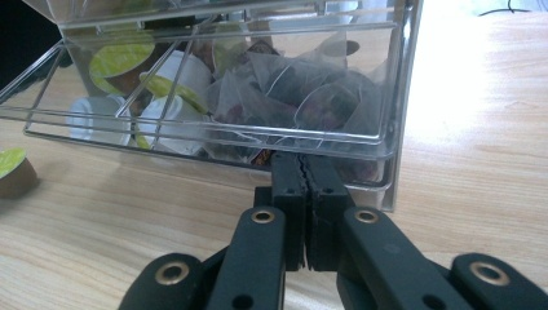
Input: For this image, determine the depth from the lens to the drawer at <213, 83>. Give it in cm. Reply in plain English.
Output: Seen from the camera, the drawer at <213, 83> lies at a depth of 20.0 cm.
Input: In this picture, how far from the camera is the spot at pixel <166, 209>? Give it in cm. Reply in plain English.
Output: Looking through the camera, the spot at pixel <166, 209> is about 23.1 cm away.
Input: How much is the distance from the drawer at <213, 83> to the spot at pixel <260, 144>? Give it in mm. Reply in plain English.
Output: The estimated distance from the spot at pixel <260, 144> to the drawer at <213, 83> is 85 mm.
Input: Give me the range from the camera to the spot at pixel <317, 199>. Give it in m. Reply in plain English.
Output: Seen from the camera, the spot at pixel <317, 199> lies at a depth of 0.079 m.
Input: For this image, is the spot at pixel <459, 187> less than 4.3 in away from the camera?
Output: No
